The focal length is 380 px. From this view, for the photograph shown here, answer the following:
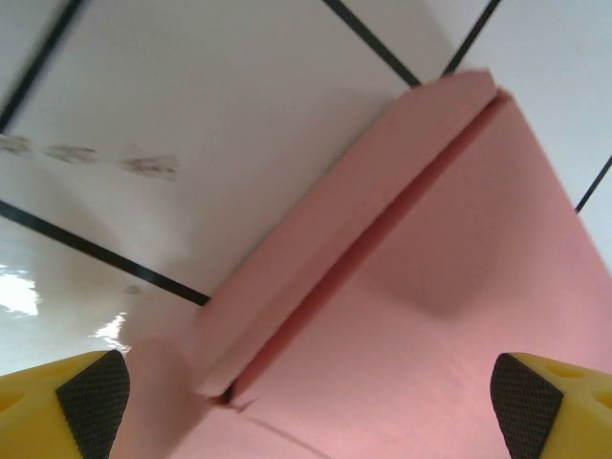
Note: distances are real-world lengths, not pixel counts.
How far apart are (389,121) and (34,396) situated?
112mm

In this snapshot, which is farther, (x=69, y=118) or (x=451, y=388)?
(x=451, y=388)

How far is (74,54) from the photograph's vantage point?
95 mm

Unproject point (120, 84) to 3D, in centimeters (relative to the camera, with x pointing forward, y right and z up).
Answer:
(10.0, -4.9, 3.9)

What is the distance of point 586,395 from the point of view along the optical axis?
0.221ft

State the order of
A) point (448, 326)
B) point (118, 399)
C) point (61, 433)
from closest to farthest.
point (61, 433) < point (118, 399) < point (448, 326)

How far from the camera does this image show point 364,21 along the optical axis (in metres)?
0.118

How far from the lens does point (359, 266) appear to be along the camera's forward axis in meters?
0.093

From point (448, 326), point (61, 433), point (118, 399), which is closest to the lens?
point (61, 433)

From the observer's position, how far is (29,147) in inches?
3.81

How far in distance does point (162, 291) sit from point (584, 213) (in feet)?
0.624

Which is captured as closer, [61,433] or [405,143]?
[61,433]

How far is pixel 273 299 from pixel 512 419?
2.39 inches

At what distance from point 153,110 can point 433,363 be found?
0.110m

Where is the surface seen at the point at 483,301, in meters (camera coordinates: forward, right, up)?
(0.114, 0.054, -0.021)

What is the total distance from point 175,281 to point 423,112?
0.294 feet

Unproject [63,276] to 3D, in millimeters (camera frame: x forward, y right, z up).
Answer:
(108, -69, -13)

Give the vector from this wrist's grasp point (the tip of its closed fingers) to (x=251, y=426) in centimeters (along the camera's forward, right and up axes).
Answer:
(0.4, -1.5, -1.7)

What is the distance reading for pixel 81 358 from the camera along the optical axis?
0.280 feet

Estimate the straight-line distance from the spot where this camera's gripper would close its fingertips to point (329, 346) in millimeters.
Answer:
8

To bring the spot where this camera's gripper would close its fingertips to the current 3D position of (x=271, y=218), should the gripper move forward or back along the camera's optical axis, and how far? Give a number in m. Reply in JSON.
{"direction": "forward", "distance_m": 0.031}

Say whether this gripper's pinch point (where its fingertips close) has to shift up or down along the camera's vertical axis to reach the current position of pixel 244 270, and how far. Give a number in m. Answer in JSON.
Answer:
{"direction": "up", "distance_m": 0.022}

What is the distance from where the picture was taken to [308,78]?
11.7 centimetres

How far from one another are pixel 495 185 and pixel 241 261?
0.080m

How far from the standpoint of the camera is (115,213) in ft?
0.354

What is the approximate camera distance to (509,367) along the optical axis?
86mm

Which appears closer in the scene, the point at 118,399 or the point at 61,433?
the point at 61,433
